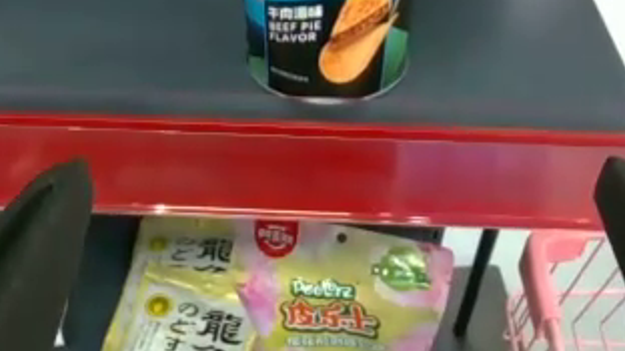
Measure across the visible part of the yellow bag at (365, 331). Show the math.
Physical size: about 15.3 cm
Endpoints: (245, 307), (432, 345)
Apparent size = sqrt((432 - 245)^2 + (345 - 307)^2) = 191 px
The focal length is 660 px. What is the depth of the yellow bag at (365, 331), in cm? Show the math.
Depth = focal length * physical size / apparent size = 660 * 15.3 / 191 = 52.9 cm
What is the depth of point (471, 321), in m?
1.227
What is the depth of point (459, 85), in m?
0.250
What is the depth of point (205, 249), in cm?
70.7
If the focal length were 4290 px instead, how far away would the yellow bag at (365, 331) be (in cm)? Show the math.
Depth = focal length * physical size / apparent size = 4290 * 15.3 / 191 = 343.6 cm
